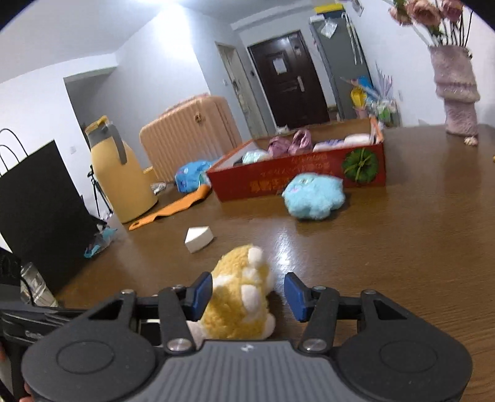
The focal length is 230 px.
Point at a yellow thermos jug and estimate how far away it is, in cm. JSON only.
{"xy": [119, 173], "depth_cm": 55.2}
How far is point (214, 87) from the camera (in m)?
2.635
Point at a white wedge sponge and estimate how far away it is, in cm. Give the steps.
Position in the image: (199, 238)
Edges: (184, 244), (211, 230)
Span in pixels = sqrt((211 - 184)**2 + (244 - 230)**2) = 30 px
Physical span ~ 4.6 cm
Depth = focal length * physical span / span in pixels = 230 * 4.6 / 30 = 35.3 cm
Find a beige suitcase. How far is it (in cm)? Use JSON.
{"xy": [188, 130], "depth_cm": 62.7}
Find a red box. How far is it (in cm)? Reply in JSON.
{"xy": [296, 173], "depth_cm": 36.1}
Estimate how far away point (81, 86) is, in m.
2.699
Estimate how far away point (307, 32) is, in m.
3.196
